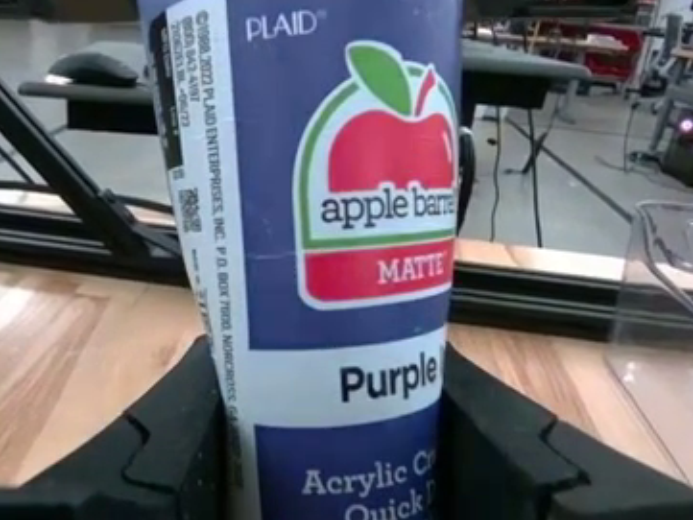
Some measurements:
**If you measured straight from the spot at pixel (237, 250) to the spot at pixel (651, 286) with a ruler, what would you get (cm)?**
38.6 cm.

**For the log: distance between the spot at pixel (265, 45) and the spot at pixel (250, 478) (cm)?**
5.3 cm.

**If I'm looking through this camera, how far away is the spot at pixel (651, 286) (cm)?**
40.6 cm.

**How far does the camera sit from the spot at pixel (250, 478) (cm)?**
7.9 cm.

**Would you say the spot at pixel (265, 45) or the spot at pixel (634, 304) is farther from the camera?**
The spot at pixel (634, 304).

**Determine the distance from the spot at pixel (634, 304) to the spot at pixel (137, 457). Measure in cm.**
41.9 cm.

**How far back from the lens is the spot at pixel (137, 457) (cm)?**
6.2 cm.

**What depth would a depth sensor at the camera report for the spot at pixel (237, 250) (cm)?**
7.4 cm.

